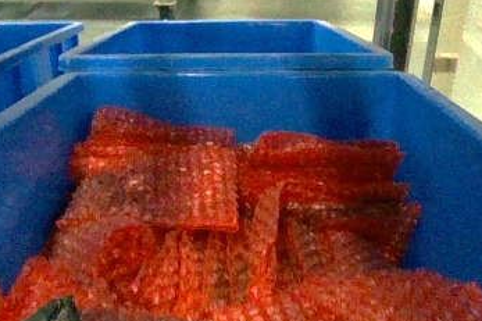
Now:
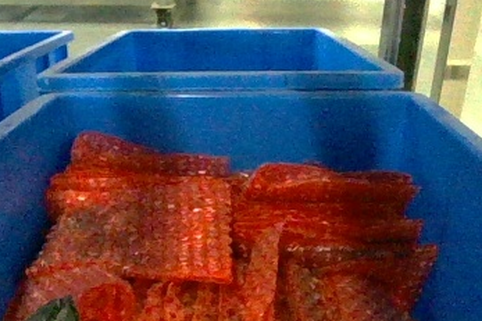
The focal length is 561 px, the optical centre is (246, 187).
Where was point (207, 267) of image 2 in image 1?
[217, 217]
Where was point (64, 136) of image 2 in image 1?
[84, 110]
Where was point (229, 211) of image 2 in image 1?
[235, 174]
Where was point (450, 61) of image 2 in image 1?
[440, 54]
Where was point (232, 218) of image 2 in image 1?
[238, 180]
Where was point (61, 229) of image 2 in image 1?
[85, 190]
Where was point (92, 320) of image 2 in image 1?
[117, 259]
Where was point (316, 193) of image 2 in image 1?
[312, 159]
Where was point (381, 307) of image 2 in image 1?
[370, 256]
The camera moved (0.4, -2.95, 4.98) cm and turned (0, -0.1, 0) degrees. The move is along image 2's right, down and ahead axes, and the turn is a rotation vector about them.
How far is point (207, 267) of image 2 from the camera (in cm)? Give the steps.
Match in image 1: (217, 217)
Lens distortion: small
Corrected for the turn = (217, 217) rotated by (0, 0.1, 0) degrees = (218, 217)
Shift in y = 217 - 267 = -50 px
Pixels from centre = 217 - 187 = 30 px
Depth = (focal length * move down - pixels from centre * move ahead) / shift = (561 * (-2.95) - 30 * 4.98) / (-50) = (-1654.95 - 149.4) / (-50) = -1804.35 / (-50) = 36.1 cm
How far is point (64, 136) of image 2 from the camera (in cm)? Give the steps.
Match in image 1: (84, 110)
Lens distortion: small
Corrected for the turn = (84, 110) rotated by (0, 0.1, 0) degrees = (85, 110)
Shift in y = 110 - 136 = -26 px
Pixels from centre = 110 - 187 = -77 px
Depth = (focal length * move down - pixels from centre * move ahead) / shift = (561 * (-2.95) - (-77) * 4.98) / (-26) = (-1654.95 - (-383.46)) / (-26) = -1271.49 / (-26) = 48.9 cm
